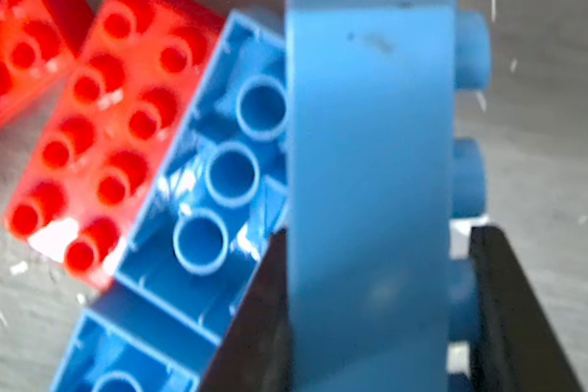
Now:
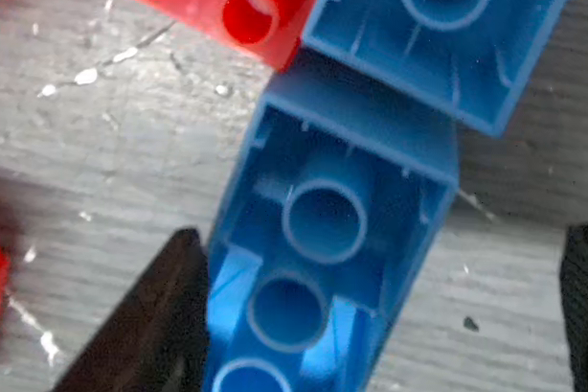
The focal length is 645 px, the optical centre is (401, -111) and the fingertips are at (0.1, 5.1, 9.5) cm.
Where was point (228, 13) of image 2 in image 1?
[70, 252]
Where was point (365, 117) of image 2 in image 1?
[150, 328]
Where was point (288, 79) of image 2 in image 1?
[107, 298]
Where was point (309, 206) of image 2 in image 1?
[109, 391]
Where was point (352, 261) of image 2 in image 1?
out of view
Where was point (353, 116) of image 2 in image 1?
[142, 328]
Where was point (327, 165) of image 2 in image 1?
[123, 362]
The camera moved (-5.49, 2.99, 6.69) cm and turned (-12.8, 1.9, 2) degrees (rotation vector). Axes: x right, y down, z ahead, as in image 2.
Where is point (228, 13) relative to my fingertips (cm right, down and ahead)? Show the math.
Match in image 1: (70, 252)
Lens distortion: small
With the camera's turn undone = (70, 252) rotated by (12.8, -1.9, -2) degrees = (85, 95)
Shift in x = 85 - 228 = -143 px
Pixels from centre = 85 - 401 = -316 px
Depth = (focal length * move right - pixels from centre * move ahead) / shift = (645 * (-5.49) - (-316) * 6.69) / (-143) = (-3541.05 - (-2114.04)) / (-143) = -1427.01 / (-143) = 10.0 cm
Right of the camera = (x - centre x) * depth / focal length = (228 - 401) * 10.0 / 645 = -2.7 cm
Down from the camera = (y - centre y) * depth / focal length = (13 - (-111)) * 10.0 / 645 = 1.9 cm
Offset = (right, down, depth) - fingertips = (-2.7, 1.9, 10.0) - (0.1, 5.1, 9.5) = (-2.8, -3.2, 0.5) cm
Would the fingertips close on that exact spot? no
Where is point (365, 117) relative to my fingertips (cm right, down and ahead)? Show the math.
Match in image 1: (150, 328)
Lens distortion: small
With the camera's turn undone = (150, 328) rotated by (12.8, -1.9, -2) degrees = (167, 154)
Shift in x = 167 - 365 = -198 px
Pixels from centre = 167 - 401 = -234 px
Depth = (focal length * move right - pixels from centre * move ahead) / shift = (645 * (-5.49) - (-234) * 6.69) / (-198) = (-3541.05 - (-1565.46)) / (-198) = -1975.59 / (-198) = 10.0 cm
Right of the camera: about -0.6 cm
Down from the camera: about 3.3 cm
Offset = (right, down, depth) - fingertips = (-0.6, 3.3, 10.0) - (0.1, 5.1, 9.5) = (-0.7, -1.8, 0.5) cm
Would the fingertips close on that exact spot? maybe
